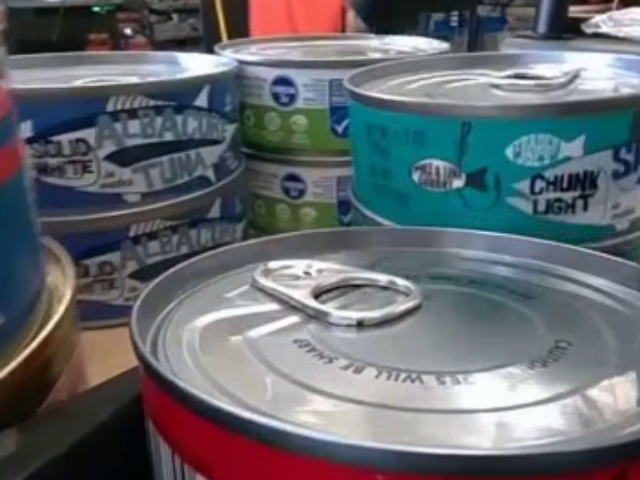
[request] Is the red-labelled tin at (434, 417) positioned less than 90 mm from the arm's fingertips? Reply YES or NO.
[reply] YES
